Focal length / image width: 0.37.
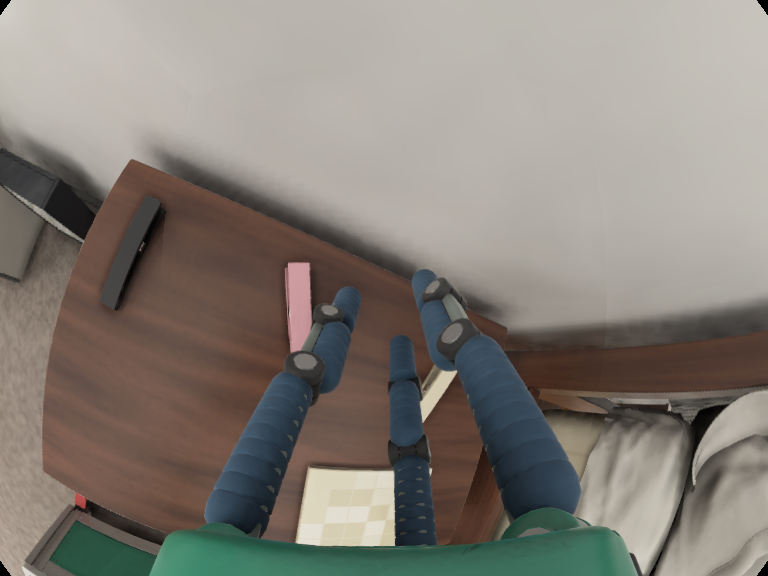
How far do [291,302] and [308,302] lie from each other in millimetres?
13

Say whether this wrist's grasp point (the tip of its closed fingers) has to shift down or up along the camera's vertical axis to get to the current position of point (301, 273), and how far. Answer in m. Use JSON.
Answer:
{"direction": "up", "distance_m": 0.029}

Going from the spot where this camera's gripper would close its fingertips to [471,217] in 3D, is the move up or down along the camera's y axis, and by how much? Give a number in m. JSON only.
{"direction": "up", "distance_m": 0.065}

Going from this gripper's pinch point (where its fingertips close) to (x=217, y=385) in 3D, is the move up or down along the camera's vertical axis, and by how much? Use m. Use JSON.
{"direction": "down", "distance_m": 0.053}

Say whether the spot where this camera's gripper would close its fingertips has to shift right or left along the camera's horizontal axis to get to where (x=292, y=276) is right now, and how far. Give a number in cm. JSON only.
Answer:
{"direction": "left", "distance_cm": 7.0}

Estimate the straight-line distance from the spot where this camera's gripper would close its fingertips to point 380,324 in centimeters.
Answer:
8.0

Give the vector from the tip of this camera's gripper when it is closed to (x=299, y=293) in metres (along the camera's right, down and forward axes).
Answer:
(-0.066, -0.014, 0.033)

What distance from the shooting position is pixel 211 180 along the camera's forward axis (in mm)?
212

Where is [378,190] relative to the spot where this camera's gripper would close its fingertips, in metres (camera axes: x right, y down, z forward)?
(-0.008, -0.083, 0.015)

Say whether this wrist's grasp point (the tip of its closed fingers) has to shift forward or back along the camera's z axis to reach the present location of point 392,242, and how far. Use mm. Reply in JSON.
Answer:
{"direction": "forward", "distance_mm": 82}

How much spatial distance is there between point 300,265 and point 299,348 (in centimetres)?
6.1

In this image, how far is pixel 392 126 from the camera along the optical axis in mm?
126

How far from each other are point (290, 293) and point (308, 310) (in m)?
0.02

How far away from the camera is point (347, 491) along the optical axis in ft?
0.65

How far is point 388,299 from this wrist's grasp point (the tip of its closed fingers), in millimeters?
87

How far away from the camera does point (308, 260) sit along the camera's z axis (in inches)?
8.76

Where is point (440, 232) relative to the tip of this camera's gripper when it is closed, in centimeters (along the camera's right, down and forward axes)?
(3.9, -6.0, 4.5)

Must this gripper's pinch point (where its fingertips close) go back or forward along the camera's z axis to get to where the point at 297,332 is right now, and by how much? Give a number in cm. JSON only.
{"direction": "forward", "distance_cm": 3.2}

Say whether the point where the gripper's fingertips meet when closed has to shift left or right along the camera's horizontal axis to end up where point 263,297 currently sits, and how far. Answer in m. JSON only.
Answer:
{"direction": "left", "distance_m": 0.095}

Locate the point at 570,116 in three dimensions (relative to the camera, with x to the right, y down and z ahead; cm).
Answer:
(7.9, -7.3, 8.6)
